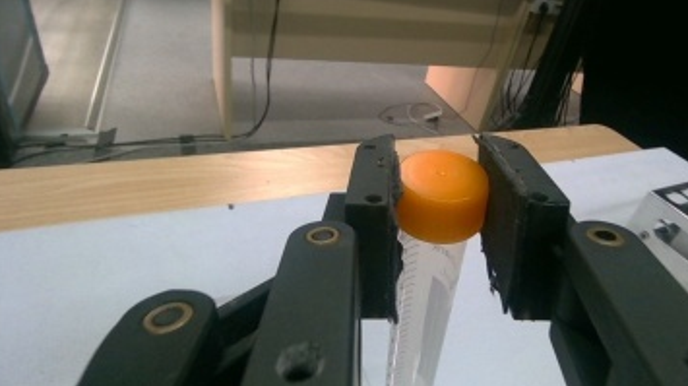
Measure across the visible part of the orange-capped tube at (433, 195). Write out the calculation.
Real size ~ 1.9 cm
Opposite edges: (402, 192), (486, 202)
Size in pixels = sqrt((486 - 402)**2 + (202 - 192)**2) = 85 px
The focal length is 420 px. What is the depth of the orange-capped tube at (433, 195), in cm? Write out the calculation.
Depth = focal length * real size / size in pixels = 420 * 1.9 / 85 = 9.4 cm
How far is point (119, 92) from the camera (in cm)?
173.1
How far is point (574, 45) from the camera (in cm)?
143.6
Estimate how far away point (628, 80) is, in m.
1.30
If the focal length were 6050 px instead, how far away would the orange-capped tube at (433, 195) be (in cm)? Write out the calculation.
Depth = focal length * real size / size in pixels = 6050 * 1.9 / 85 = 135.2 cm
